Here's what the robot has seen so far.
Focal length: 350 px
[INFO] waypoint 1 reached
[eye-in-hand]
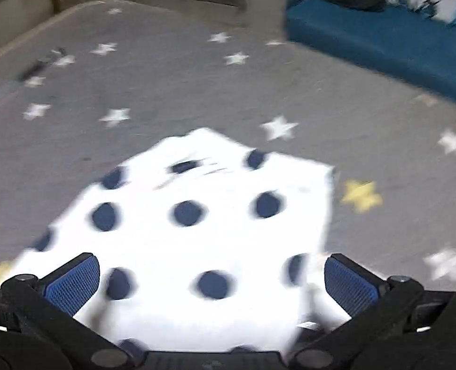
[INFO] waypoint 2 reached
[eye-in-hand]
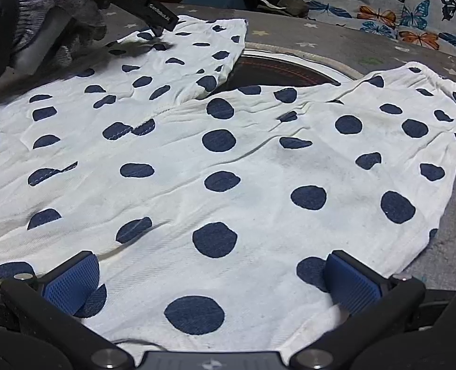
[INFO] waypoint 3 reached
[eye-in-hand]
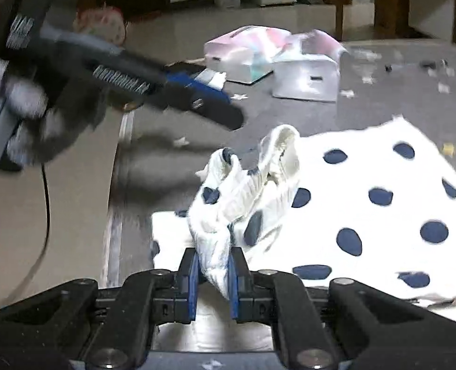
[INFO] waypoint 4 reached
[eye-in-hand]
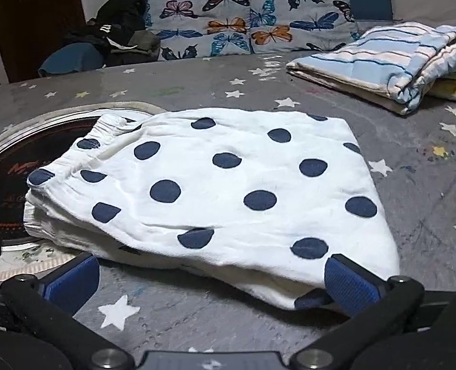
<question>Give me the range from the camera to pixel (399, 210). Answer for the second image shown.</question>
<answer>17.9 centimeters.</answer>
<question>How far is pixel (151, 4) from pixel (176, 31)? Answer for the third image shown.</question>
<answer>118.0 centimeters.</answer>
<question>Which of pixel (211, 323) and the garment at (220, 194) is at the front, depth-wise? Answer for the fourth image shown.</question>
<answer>Pixel (211, 323).</answer>
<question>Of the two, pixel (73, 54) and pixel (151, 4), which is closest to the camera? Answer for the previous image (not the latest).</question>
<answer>Pixel (73, 54).</answer>
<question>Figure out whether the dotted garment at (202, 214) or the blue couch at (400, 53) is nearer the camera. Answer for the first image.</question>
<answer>The dotted garment.</answer>
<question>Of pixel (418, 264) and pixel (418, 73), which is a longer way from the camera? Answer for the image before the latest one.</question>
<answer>Pixel (418, 73).</answer>
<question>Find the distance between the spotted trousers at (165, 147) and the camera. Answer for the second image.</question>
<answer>22.9 centimeters.</answer>
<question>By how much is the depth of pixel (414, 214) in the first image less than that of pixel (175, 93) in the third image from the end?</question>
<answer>6.6 centimeters.</answer>
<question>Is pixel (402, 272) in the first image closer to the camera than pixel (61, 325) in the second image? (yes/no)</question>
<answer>No.</answer>
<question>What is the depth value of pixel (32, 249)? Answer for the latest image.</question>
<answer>24.0 centimeters.</answer>
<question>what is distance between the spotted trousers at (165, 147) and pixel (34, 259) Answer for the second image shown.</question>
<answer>11.4 centimeters.</answer>
